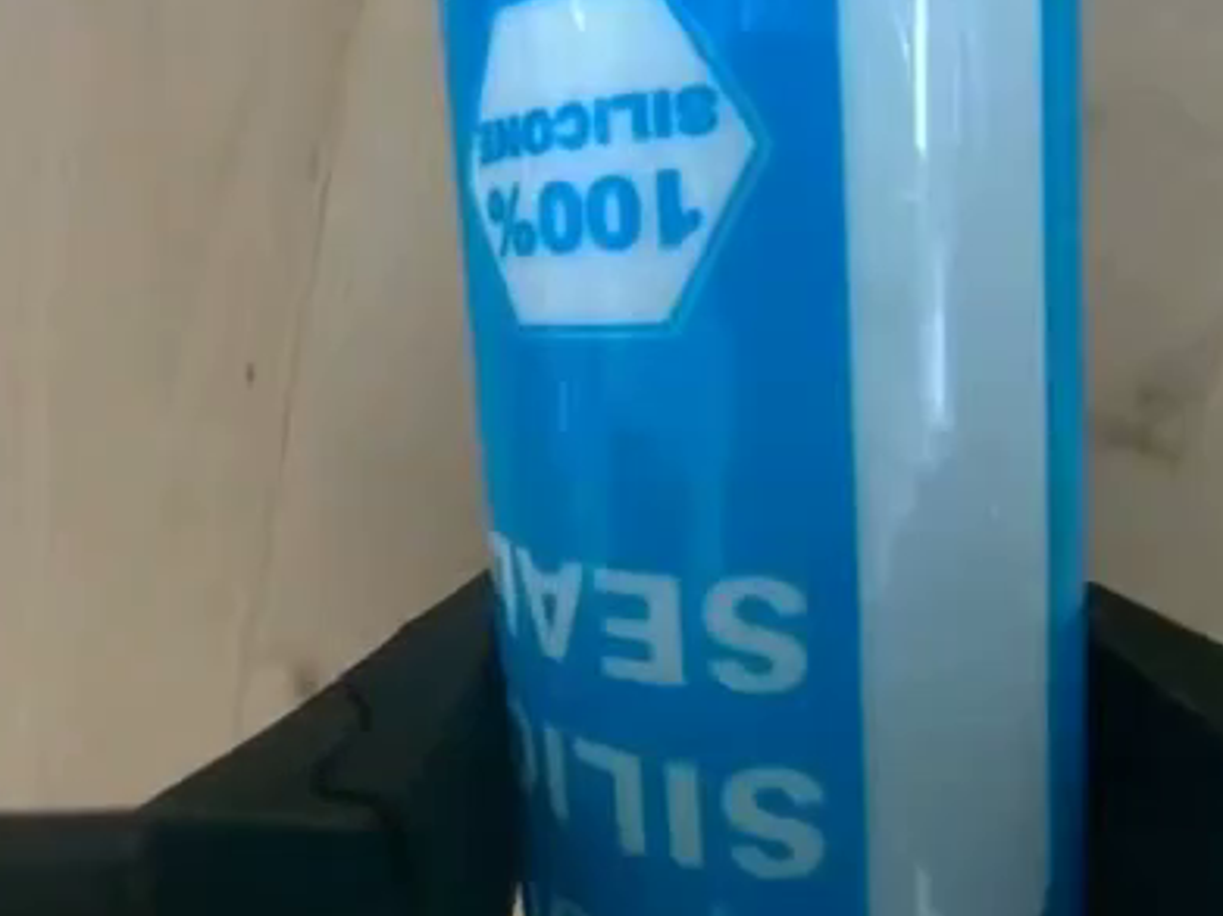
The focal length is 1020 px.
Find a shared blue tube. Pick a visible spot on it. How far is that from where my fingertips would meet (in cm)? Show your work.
Where the fingertips would meet: at (759, 581), depth ≈ 11.0 cm
Shared blue tube: at (764, 29), depth ≈ 6.3 cm
Ahead = object depth - fingertip depth = 6.3 - 11.0 = -4.7 cm
Right of the fingertips ≈ -0.4 cm
Down from the fingertips ≈ -4.3 cm
Total distance = √(ahead² + right² + down²) = √((-4.7)² + (-0.4)² + (-4.3)²) = 6.4 cm
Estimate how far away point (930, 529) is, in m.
0.066
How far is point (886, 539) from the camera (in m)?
0.066
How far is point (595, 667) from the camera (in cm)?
7.2
